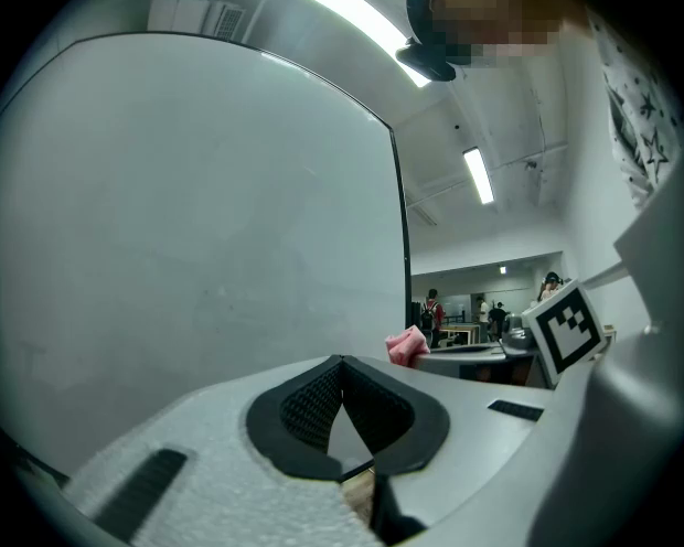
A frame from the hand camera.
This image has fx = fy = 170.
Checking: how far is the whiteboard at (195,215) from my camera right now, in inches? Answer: It's 5.7 in away.
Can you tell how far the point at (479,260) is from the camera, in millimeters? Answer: About 3045 mm.
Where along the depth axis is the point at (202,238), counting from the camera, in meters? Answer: 0.149 m.
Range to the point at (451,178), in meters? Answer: Estimated at 2.416 m.
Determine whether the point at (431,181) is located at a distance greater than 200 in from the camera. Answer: No
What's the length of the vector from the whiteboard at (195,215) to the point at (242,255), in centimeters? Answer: I'd say 7.2 cm.
